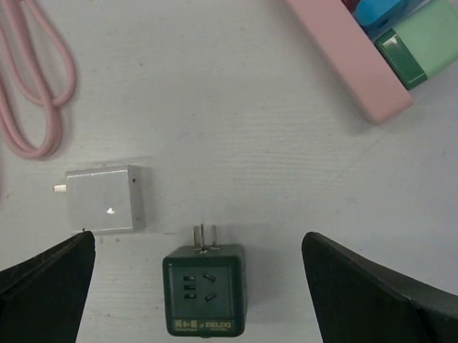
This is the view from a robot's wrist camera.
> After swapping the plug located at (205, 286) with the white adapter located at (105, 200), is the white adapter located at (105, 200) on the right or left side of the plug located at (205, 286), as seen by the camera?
right
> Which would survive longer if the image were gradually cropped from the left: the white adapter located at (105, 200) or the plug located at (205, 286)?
the plug
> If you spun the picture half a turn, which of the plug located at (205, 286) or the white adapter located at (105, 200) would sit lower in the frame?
the white adapter
